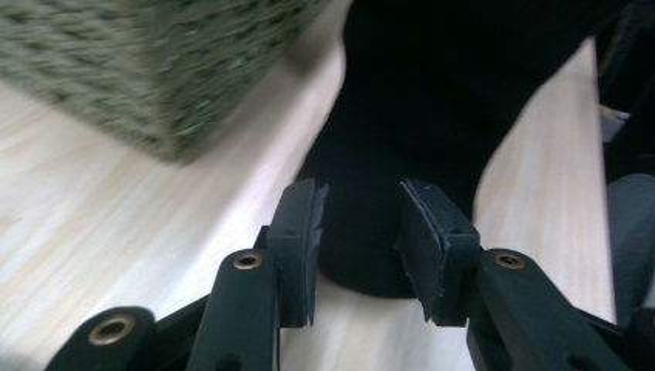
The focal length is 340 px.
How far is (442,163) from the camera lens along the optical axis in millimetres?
148

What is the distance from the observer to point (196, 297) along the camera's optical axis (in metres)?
0.119

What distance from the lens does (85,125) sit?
5.80 inches

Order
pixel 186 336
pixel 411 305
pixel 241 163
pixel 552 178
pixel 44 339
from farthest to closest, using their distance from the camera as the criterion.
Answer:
1. pixel 552 178
2. pixel 241 163
3. pixel 411 305
4. pixel 44 339
5. pixel 186 336

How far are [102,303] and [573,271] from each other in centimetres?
19.8

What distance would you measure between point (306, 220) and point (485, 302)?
42 mm

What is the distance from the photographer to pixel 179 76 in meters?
0.119

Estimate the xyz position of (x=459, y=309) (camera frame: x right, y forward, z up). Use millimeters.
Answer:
(30, 76, -29)

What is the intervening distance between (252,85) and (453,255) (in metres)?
0.141

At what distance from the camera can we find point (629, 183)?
25.9 cm

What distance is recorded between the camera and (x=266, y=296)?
6.0cm

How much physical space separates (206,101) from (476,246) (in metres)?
0.119

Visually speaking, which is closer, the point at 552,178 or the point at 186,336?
the point at 186,336

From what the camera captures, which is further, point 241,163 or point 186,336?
point 241,163

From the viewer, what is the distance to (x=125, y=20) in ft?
0.304

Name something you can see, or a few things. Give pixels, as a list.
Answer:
- black cloth (425, 101)

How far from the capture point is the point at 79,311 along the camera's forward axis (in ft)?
0.360

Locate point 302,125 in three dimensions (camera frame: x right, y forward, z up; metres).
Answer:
(-0.013, 0.171, 0.030)
